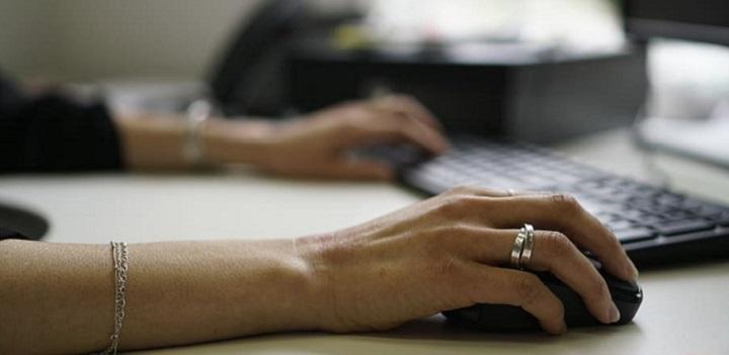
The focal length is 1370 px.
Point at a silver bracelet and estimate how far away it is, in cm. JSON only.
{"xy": [194, 130], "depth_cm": 110.0}
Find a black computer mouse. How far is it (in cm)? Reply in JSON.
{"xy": [563, 292], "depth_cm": 69.6}
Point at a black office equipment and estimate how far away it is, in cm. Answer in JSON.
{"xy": [482, 87], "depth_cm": 114.6}
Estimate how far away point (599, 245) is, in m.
0.708
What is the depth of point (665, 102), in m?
1.151
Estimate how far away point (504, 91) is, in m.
1.126
